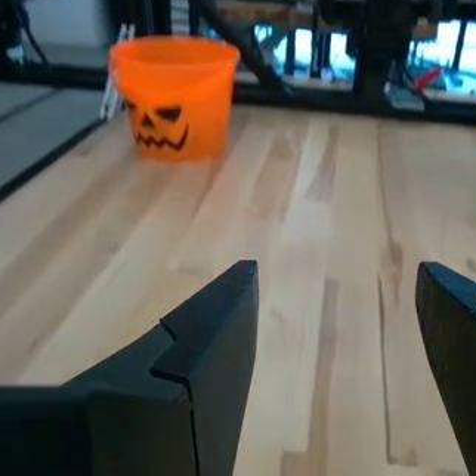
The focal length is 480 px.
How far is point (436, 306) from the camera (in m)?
0.094
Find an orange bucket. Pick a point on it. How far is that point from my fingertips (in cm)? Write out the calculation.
Where the fingertips would meet: pixel (351, 290), depth ≈ 10.9 cm
Orange bucket: pixel (179, 99), depth ≈ 52.1 cm
Forward = object depth - fingertip depth = 52.1 - 10.9 = 41.2 cm
Right of the fingertips ≈ -14.6 cm
Down from the fingertips ≈ -13.6 cm
Straight-line distance = sqrt(forward^2 + right^2 + down^2) = sqrt(41.2^2 + (-14.6)^2 + (-13.6)^2) = 45.8 cm
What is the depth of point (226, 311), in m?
0.080
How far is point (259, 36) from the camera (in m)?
1.828
